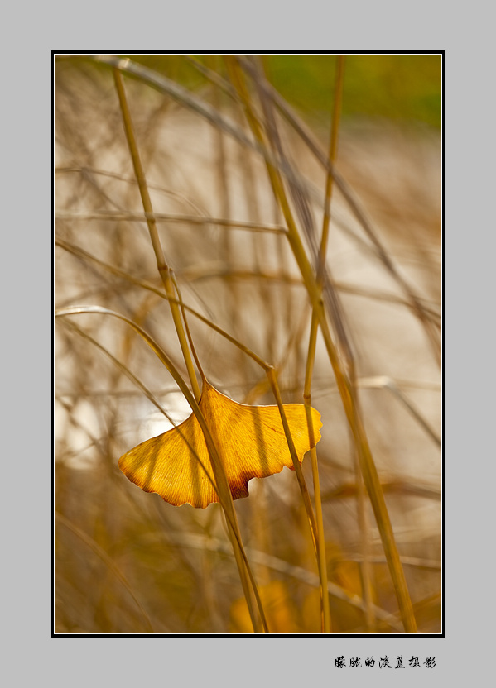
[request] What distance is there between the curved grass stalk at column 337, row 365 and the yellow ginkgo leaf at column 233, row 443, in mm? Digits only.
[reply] 44
